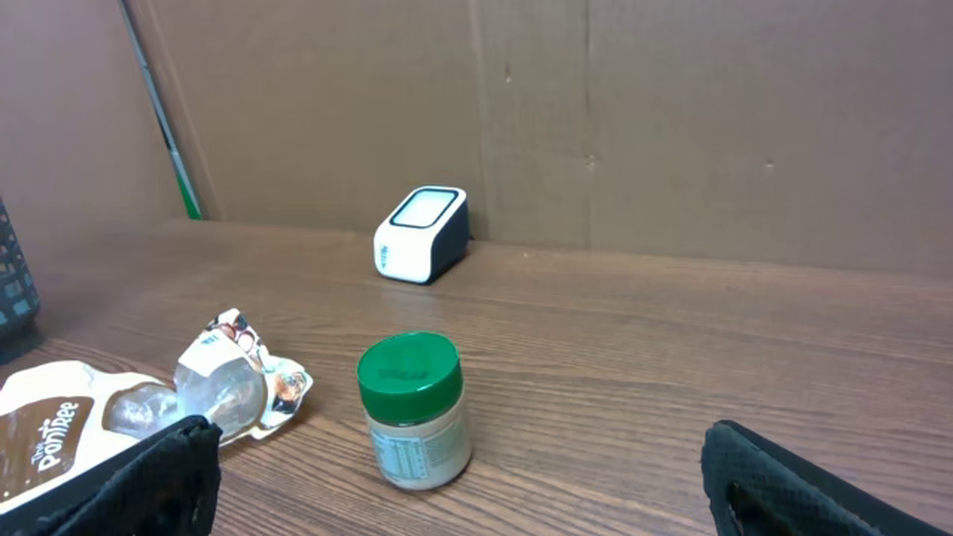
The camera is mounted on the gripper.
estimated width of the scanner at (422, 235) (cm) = 12.5
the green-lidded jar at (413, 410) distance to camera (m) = 0.287
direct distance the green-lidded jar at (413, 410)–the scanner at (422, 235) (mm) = 323
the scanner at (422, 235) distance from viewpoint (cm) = 58.5
